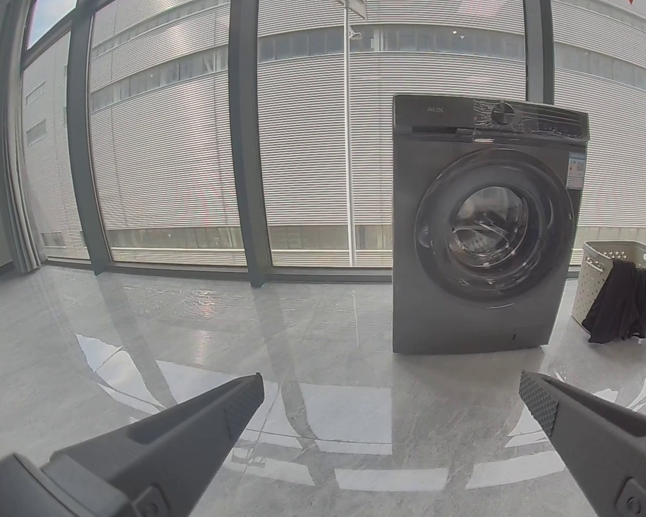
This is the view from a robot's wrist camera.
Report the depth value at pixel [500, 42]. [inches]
Around 35.6 in

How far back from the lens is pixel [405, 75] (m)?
Around 1.099 m

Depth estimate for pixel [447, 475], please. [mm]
Around 496 mm

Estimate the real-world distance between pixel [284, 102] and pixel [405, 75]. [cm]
Around 62.2 cm

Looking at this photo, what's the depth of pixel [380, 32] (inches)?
Around 41.0 in

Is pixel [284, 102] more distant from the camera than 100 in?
No

